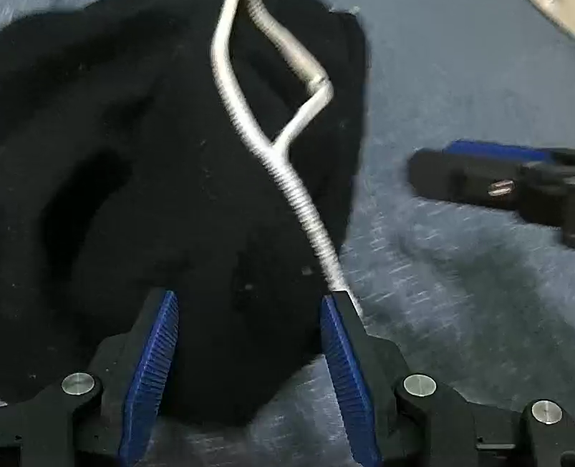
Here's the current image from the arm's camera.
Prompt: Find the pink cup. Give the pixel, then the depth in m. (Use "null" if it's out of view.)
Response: null

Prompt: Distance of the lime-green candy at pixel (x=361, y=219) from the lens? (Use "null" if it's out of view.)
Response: null

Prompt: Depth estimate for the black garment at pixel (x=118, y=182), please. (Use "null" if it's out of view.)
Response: About 0.139 metres.

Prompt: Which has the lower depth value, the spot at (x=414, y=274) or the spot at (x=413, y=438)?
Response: The spot at (x=413, y=438).

